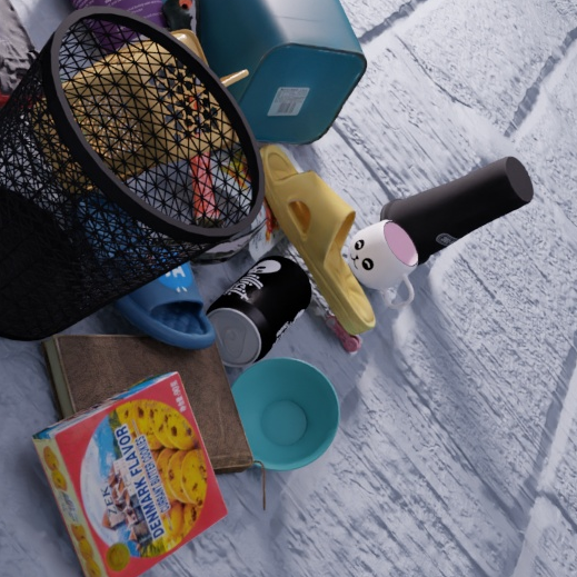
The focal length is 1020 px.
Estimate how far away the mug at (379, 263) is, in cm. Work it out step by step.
Edges: (388, 219), (388, 306)
Real span ≈ 11.8 cm
Apparent span = 306 - 219 = 87 px
Distance from the camera = focal length * real span / apparent span = 1020 * 11.8 / 87 = 138.3 cm
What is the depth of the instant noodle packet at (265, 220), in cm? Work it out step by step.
Edges: (280, 146), (210, 263)
Real span ≈ 17.4 cm
Apparent span = sqrt((280 - 210)^2 + (263 - 146)^2) = 136 px
Distance from the camera = focal length * real span / apparent span = 1020 * 17.4 / 136 = 130.5 cm
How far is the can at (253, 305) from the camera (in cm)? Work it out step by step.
Edges: (219, 353), (307, 272)
Real span ≈ 13.4 cm
Apparent span = sqrt((307 - 219)^2 + (353 - 272)^2) = 120 px
Distance from the camera = focal length * real span / apparent span = 1020 * 13.4 / 120 = 113.9 cm
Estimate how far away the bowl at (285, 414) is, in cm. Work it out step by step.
Edges: (284, 357), (284, 471)
Real span ≈ 12.1 cm
Apparent span = 471 - 357 = 114 px
Distance from the camera = focal length * real span / apparent span = 1020 * 12.1 / 114 = 108.3 cm
